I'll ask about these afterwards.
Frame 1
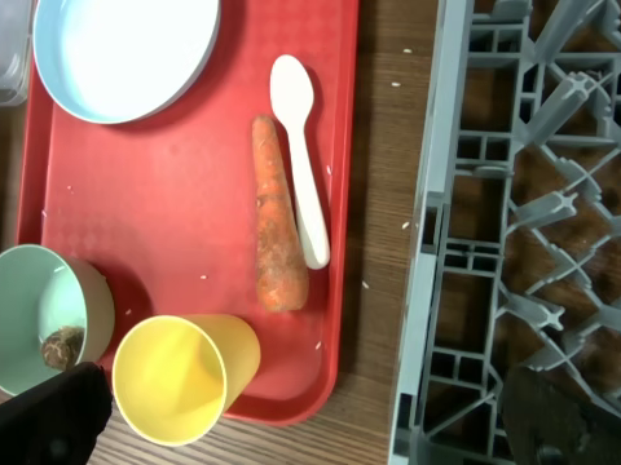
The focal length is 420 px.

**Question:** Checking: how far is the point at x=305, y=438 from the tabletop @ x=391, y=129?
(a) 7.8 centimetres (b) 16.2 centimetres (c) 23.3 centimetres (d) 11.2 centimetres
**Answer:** (c) 23.3 centimetres

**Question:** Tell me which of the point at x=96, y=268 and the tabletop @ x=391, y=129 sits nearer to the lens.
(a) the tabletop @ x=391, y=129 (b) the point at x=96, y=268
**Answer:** (a) the tabletop @ x=391, y=129

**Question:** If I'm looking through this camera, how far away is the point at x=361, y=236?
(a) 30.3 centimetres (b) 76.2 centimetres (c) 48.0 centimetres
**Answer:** (a) 30.3 centimetres

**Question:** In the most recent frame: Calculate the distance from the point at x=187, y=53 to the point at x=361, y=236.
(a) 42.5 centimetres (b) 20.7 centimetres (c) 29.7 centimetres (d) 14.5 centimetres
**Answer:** (b) 20.7 centimetres

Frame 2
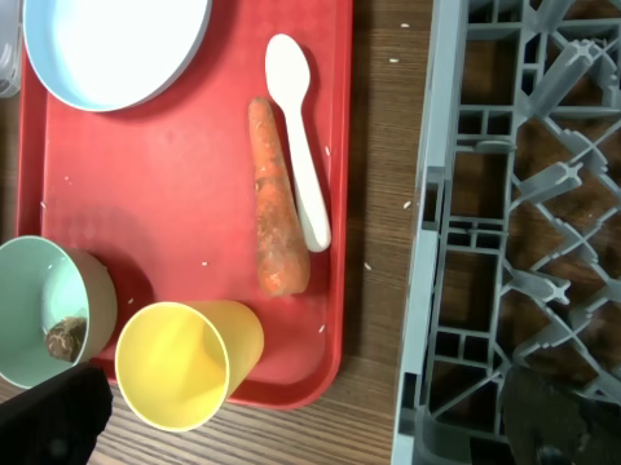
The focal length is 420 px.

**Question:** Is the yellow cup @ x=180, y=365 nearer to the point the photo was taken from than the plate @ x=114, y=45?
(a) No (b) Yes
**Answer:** (b) Yes

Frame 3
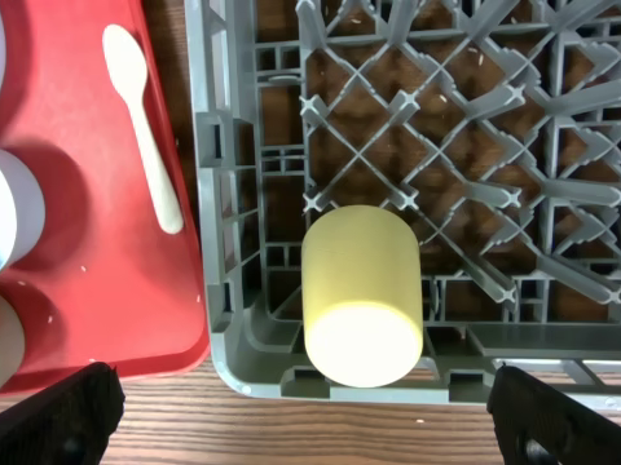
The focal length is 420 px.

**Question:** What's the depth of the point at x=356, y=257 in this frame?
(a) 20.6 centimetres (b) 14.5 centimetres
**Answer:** (a) 20.6 centimetres

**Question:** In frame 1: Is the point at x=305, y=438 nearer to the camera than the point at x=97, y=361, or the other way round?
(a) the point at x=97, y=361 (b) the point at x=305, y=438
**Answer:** (b) the point at x=305, y=438

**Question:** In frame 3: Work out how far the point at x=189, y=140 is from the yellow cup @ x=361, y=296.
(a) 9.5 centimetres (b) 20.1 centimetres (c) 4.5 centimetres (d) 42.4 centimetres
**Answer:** (b) 20.1 centimetres

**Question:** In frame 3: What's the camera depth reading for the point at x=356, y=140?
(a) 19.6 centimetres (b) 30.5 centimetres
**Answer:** (b) 30.5 centimetres

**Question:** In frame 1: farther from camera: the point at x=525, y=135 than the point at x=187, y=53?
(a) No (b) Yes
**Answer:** (a) No

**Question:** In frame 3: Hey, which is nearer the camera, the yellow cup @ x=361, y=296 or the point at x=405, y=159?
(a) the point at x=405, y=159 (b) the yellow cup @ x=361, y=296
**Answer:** (b) the yellow cup @ x=361, y=296

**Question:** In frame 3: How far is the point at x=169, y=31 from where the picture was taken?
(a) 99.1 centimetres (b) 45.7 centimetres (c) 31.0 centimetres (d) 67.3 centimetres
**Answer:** (c) 31.0 centimetres

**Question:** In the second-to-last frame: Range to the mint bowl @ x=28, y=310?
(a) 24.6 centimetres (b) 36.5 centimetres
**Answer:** (b) 36.5 centimetres

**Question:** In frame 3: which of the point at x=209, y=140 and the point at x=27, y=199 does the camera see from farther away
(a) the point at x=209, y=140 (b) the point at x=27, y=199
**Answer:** (b) the point at x=27, y=199

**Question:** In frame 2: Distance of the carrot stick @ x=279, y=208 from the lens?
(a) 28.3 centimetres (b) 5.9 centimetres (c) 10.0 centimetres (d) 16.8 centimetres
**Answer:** (a) 28.3 centimetres

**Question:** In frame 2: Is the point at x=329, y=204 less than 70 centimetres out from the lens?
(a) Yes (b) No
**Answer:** (a) Yes

